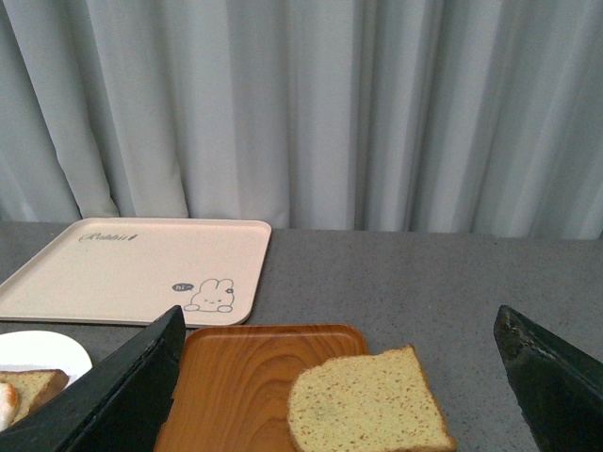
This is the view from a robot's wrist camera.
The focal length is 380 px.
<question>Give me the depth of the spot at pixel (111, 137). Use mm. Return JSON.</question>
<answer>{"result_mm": 640}</answer>
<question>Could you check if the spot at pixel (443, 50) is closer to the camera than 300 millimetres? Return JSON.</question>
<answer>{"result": false}</answer>
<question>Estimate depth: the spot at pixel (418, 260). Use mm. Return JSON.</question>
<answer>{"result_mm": 622}</answer>
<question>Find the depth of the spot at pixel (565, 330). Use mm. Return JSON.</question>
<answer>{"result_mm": 479}</answer>
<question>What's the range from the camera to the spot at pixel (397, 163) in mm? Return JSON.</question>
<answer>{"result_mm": 640}</answer>
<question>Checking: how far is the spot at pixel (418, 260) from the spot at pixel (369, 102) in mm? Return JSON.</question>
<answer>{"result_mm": 273}</answer>
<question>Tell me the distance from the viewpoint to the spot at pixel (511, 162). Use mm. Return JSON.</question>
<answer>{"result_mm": 641}</answer>
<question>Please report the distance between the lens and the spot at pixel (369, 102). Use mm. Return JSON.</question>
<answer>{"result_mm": 615}</answer>
